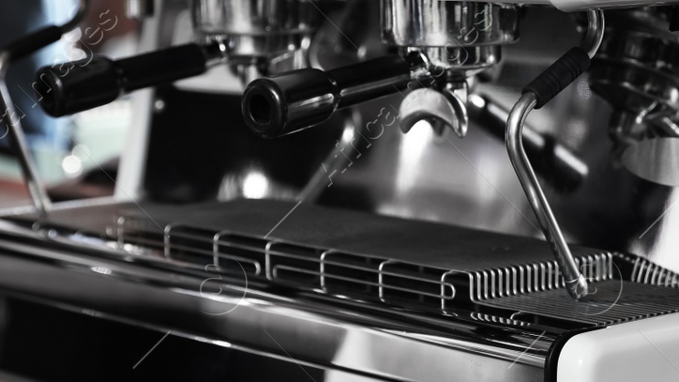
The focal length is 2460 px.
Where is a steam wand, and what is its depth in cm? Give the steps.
Position in the image: (520, 158)
Edge pixels: (570, 293), (591, 10)
Span in pixels = √((591 - 570)² + (293 - 10)²) = 284 px
True span ≈ 18.9 cm
Depth = focal length · true span / span in pixels = 2460 · 18.9 / 284 = 163.7 cm
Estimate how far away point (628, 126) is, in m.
1.76
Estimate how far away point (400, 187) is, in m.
1.91
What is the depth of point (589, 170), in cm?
177.6
